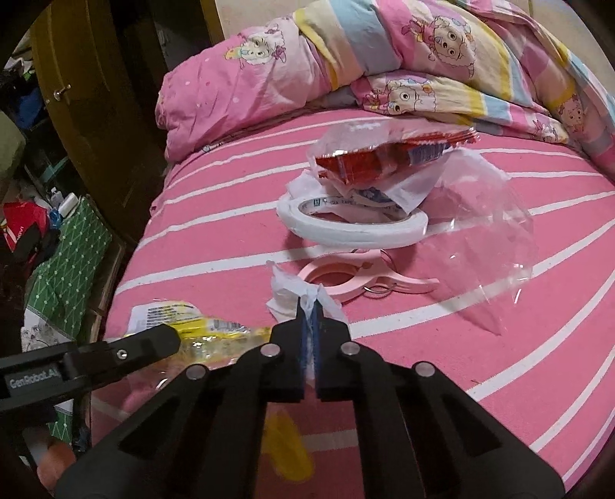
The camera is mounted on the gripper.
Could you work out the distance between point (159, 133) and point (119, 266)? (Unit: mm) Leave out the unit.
1882
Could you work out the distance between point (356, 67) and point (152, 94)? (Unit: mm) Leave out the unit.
2661
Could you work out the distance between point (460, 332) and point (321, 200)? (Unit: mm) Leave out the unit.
145
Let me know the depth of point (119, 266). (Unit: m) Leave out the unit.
0.861
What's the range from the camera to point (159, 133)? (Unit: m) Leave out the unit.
1.988
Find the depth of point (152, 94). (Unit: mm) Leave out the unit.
1755
